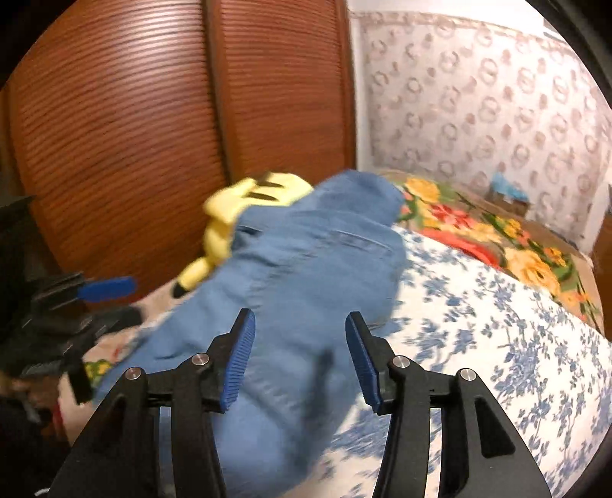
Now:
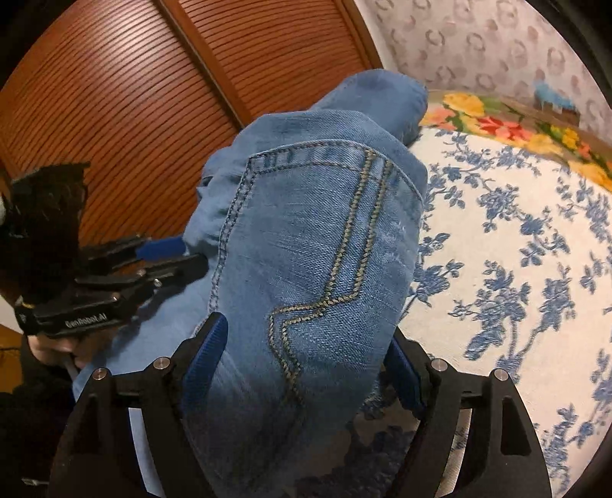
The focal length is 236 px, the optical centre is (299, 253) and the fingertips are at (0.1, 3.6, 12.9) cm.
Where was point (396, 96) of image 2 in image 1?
[385, 204]
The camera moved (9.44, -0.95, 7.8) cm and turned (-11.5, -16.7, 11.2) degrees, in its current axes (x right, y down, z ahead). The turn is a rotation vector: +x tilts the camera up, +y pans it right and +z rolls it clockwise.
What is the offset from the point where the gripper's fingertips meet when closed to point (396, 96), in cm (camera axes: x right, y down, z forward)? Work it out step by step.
Same point in image 1: (385, 204)
Lens distortion: too large to triangulate
Depth by eye ≈ 18.1 cm
Right of the camera ≈ 9.6 cm
Down from the camera ≈ -15.5 cm
Offset = (right, down, depth) - fingertips = (9.6, -15.5, 18.1) - (0.1, 3.6, 12.9) = (9.5, -19.1, 5.2) cm
Between the fingers? no
